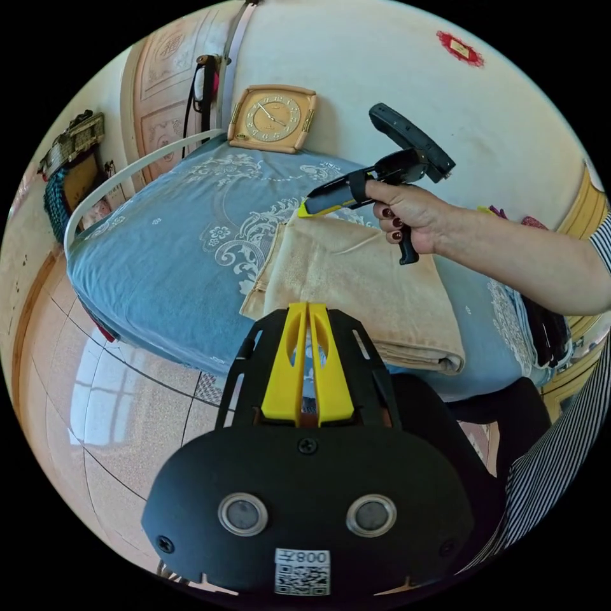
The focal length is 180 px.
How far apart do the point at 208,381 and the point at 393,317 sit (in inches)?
42.73

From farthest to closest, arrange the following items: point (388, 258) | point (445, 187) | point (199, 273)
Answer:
point (445, 187) → point (388, 258) → point (199, 273)

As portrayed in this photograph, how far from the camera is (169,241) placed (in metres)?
0.381

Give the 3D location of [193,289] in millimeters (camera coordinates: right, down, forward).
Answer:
(-244, -48, 332)

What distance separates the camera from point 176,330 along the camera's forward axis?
0.999 feet

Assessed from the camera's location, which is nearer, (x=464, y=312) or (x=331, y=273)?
(x=331, y=273)

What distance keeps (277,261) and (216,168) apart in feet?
2.517

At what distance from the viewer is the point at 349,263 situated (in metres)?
0.398

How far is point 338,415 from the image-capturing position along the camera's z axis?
6.2cm

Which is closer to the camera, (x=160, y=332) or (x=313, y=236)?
(x=160, y=332)

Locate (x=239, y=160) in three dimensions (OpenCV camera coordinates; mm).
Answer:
(-376, -818, 716)

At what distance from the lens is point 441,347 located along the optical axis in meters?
0.278

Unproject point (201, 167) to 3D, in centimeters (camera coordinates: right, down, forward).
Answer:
(-54.5, -73.0, 62.6)

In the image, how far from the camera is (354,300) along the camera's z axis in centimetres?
33.7

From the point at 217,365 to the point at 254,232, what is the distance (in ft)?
1.142

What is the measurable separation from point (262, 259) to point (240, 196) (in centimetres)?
34.6

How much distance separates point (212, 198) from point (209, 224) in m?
0.176

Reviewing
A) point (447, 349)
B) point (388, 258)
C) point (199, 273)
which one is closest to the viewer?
point (447, 349)

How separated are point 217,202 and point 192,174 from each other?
368mm

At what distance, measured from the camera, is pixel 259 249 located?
420mm

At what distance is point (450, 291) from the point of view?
1.597ft

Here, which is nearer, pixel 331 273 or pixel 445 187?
pixel 331 273

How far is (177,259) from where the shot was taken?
36.0 cm
